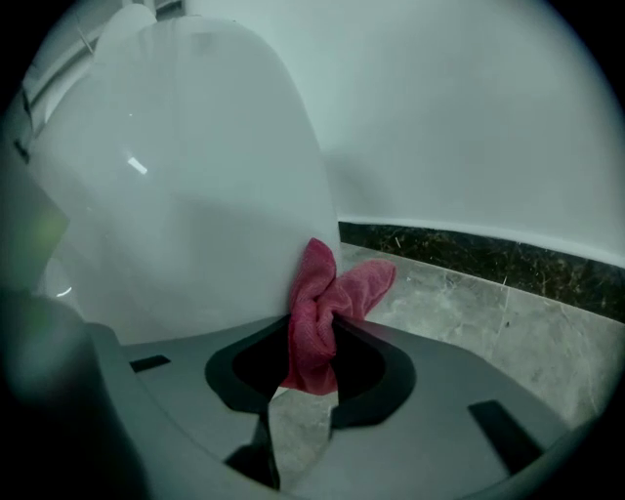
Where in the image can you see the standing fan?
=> I can't tell, because I don't see any standing fan.
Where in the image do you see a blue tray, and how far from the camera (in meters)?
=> This photo doesn't show any blue tray.
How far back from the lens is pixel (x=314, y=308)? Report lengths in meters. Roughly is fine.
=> 0.09 meters
